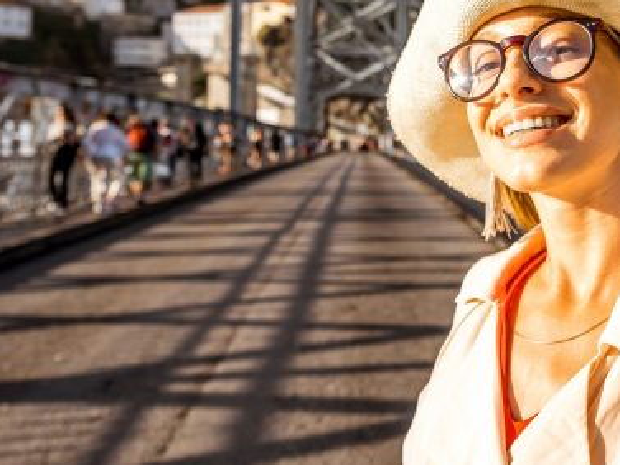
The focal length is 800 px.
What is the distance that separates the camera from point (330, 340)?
16.0ft

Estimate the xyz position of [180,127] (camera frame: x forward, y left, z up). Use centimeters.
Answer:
(1850, 269, 237)

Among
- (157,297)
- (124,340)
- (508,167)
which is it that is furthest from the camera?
(157,297)

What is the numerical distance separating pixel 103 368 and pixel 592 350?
3.84 meters

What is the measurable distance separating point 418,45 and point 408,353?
3419 millimetres

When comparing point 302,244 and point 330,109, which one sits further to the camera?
point 330,109

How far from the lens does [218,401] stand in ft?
13.1

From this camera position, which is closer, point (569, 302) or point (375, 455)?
point (569, 302)

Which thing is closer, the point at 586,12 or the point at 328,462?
the point at 586,12

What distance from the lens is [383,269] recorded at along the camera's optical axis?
281 inches

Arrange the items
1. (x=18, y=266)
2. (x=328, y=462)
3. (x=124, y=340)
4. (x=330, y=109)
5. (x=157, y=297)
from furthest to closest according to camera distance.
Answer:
(x=330, y=109) > (x=18, y=266) > (x=157, y=297) > (x=124, y=340) > (x=328, y=462)

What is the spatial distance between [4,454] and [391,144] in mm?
35301

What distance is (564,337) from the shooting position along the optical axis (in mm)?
1040

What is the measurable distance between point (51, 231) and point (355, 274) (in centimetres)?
366

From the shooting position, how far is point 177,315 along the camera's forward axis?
5.63 m

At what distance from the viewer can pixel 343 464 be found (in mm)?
3225

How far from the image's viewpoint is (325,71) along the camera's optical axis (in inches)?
990

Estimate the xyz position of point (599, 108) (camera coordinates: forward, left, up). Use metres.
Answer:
(1.00, -0.38, 0.16)

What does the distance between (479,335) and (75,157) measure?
10805 mm

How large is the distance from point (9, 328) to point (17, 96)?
5603mm

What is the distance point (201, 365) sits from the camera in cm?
454

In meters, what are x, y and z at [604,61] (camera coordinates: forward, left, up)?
(1.02, -0.40, 0.23)

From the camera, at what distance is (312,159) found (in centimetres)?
3636
